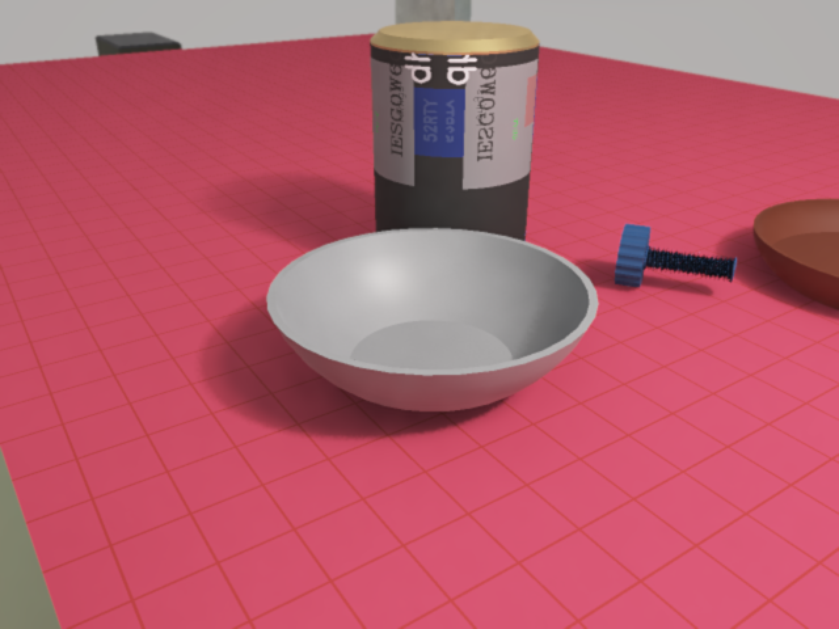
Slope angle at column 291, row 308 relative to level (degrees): 61°
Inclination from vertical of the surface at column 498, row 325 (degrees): 56°
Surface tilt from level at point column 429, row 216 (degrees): 90°
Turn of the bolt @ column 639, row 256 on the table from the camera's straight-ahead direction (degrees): 68°
